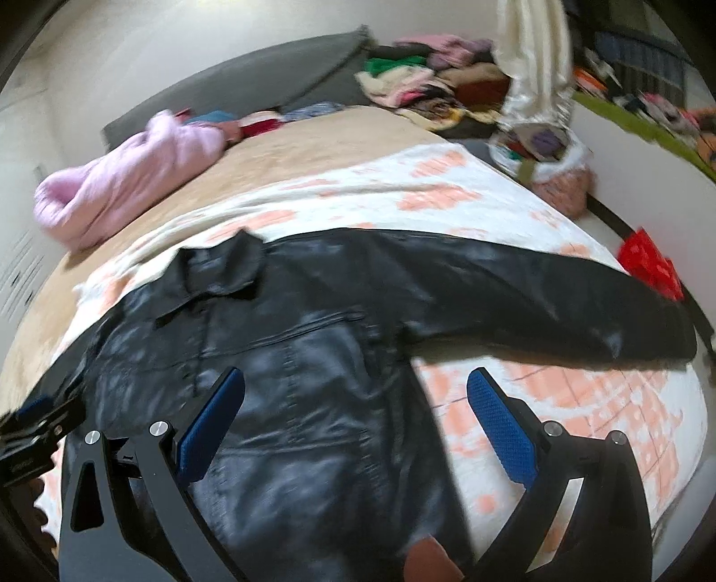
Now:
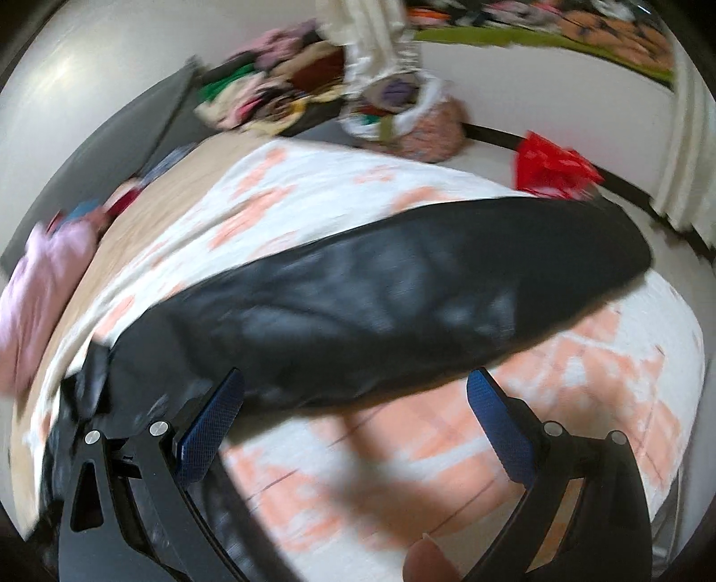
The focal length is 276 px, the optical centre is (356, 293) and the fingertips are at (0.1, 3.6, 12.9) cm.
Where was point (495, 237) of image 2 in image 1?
[622, 298]
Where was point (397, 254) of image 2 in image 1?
[574, 282]
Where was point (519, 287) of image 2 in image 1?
[625, 333]
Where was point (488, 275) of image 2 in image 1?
[613, 318]
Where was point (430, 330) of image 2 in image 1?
[581, 333]
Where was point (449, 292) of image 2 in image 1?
[593, 317]
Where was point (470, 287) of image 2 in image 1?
[603, 320]
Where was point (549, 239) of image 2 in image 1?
[647, 313]
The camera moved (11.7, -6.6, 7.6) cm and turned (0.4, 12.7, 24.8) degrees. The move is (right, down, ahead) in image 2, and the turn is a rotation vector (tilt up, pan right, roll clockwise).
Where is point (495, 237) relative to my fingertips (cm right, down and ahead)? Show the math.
Match in image 1: (622, 298)
Lens distortion: too large to triangulate
Depth ≈ 16.2 cm
Right of the camera ≈ 9.1 cm
Down from the camera ≈ -3.7 cm
From the fingertips = (right, down, depth) − fingertips = (9.1, -3.7, 16.2) − (0.1, 3.6, 12.9) = (9.0, -7.3, 3.3) cm
Is that point where the fingertips would close? no
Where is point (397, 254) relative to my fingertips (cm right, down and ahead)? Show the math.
Match in image 1: (574, 282)
Lens distortion: too large to triangulate
Depth ≈ 17.7 cm
Right of the camera = (x − centre x) × depth ÷ focal length = (397 − 356) × 17.7 ÷ 276 = 2.6 cm
Down from the camera = (y − centre y) × depth ÷ focal length = (254 − 293) × 17.7 ÷ 276 = -2.5 cm
From the fingertips = (right, down, depth) − fingertips = (2.6, -2.5, 17.7) − (0.1, 3.6, 12.9) = (2.5, -6.1, 4.8) cm
Is that point where the fingertips would close? no
